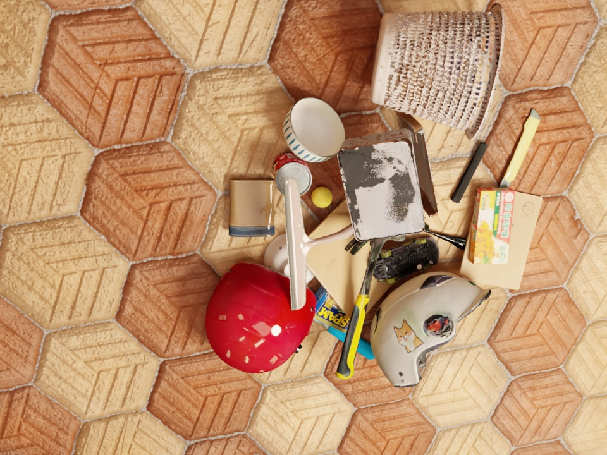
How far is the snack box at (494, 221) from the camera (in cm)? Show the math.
Opposite edges: (495, 188), (487, 264)
Real size ≈ 15.6 cm
Size in the image = √((495 − 487)² + (264 − 188)²) = 76 px
Focal length ≈ 580 px
Distance = focal length × real size ÷ size in the image = 580 × 15.6 ÷ 76 = 119.1 cm
